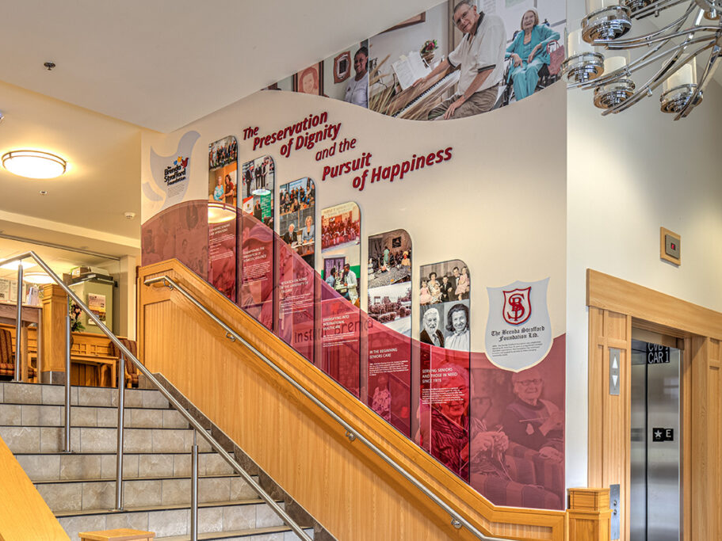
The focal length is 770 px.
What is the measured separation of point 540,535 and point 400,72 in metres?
2.91

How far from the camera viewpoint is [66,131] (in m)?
7.27

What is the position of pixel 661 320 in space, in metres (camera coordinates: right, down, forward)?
(1.93, 0.32, 4.94)

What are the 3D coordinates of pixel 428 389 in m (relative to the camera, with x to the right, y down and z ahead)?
(0.39, 0.69, 4.49)

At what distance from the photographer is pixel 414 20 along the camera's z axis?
4939 millimetres

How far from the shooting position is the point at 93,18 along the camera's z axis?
195 inches

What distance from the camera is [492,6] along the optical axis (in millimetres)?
4494

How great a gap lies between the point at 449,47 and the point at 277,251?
194 cm

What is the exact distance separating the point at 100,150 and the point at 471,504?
5393mm

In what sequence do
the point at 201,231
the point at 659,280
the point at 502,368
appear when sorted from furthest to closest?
the point at 201,231
the point at 659,280
the point at 502,368

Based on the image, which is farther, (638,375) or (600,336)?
(638,375)

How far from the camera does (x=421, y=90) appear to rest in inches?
190

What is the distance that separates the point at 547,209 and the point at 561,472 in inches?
53.8

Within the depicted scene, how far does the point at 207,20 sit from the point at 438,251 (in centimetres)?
213

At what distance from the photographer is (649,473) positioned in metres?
5.35

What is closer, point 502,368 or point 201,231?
point 502,368

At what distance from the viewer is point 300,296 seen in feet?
17.8

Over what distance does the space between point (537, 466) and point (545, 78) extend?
2.07 m

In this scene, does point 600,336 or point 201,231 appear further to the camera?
point 201,231

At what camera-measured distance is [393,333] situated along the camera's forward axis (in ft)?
15.5

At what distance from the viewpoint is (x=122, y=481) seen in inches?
177

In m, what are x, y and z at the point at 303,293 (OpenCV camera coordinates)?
(-0.41, 0.16, 5.41)

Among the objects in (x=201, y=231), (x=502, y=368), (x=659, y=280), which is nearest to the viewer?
(x=502, y=368)
